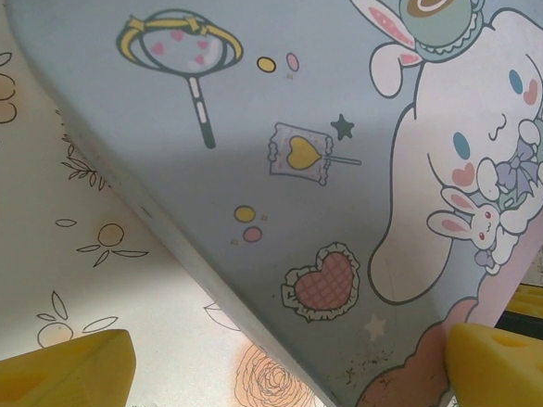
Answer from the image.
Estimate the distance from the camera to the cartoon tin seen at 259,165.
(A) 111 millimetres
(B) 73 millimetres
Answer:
B
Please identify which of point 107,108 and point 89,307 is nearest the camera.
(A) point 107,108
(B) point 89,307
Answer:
A
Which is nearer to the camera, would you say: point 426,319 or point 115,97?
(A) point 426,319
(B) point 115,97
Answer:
B
